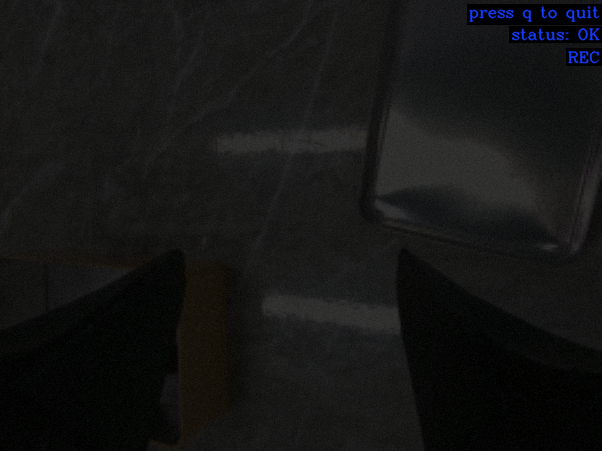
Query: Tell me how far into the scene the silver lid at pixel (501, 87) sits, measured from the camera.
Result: 25.2 cm.
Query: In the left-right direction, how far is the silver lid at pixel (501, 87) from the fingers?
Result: Right 10.9 cm.
